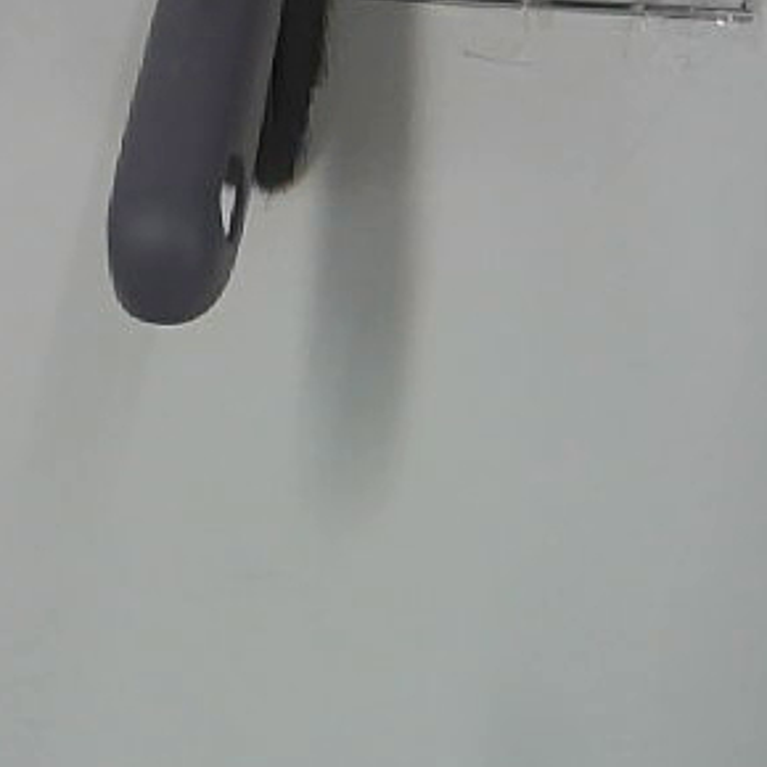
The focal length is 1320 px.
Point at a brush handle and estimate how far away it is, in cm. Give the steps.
Pixel: (189, 146)
Opposite edges: (121, 142), (252, 165)
Span in pixels = sqrt((252 - 121)**2 + (165 - 142)**2) = 133 px
Physical span ~ 3.0 cm
Distance = focal length * physical span / span in pixels = 1320 * 3.0 / 133 = 29.8 cm
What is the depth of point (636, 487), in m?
0.41
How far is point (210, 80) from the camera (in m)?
0.30
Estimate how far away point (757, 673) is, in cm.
39.0
